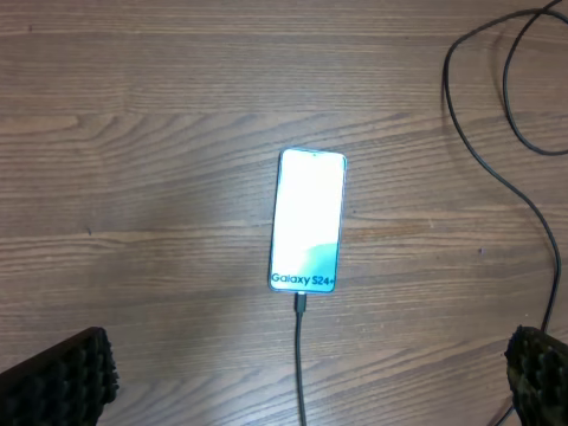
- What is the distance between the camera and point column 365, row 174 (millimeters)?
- about 452 millimeters
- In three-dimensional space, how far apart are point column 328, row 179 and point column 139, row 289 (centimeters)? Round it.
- about 24 centimeters
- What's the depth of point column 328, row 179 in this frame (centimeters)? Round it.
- about 44 centimeters
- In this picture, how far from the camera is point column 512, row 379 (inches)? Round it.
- about 4 inches
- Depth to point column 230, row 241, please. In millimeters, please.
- about 426 millimeters
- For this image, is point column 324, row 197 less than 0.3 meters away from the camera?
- no
